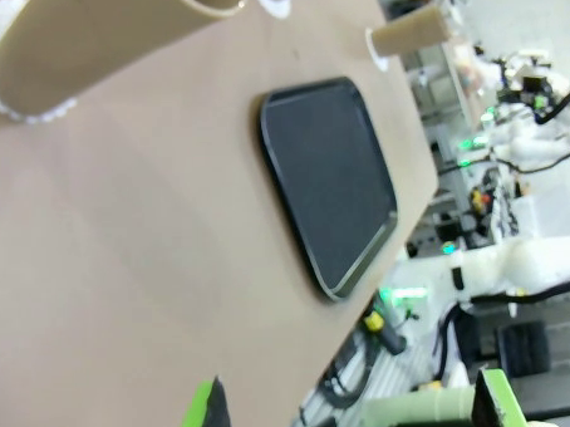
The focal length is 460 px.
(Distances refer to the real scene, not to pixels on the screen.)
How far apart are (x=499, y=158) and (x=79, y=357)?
2358 millimetres

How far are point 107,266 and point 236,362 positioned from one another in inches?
5.81

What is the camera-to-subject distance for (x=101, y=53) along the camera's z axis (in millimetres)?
209

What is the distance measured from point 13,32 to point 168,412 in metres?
0.274

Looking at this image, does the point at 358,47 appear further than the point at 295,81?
Yes

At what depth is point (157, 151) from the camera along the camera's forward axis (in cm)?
36.2

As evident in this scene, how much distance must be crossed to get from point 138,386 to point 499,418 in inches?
10.19

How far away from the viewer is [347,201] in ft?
2.092

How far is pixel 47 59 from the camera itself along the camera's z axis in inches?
8.43

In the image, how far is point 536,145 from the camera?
6.892ft

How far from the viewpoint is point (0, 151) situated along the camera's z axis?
246mm

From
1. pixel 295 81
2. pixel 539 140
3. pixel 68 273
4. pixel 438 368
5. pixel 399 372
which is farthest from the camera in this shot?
pixel 539 140

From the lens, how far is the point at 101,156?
0.313 metres

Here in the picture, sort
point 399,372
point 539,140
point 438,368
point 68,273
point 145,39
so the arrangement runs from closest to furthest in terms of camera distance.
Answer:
point 145,39
point 68,273
point 399,372
point 438,368
point 539,140

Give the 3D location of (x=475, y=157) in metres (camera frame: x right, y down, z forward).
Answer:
(0.980, -0.297, 2.236)

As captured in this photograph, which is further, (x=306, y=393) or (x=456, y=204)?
(x=456, y=204)

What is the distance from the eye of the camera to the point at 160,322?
32.6 centimetres

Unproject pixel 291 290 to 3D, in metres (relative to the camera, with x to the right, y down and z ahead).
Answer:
(0.007, 0.081, 0.480)

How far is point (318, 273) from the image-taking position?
1.661ft

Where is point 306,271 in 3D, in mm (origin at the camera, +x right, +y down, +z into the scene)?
(24, 65, 514)

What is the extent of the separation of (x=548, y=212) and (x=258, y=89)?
238.9 centimetres

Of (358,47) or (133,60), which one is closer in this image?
(133,60)

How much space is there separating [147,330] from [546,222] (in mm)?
2519
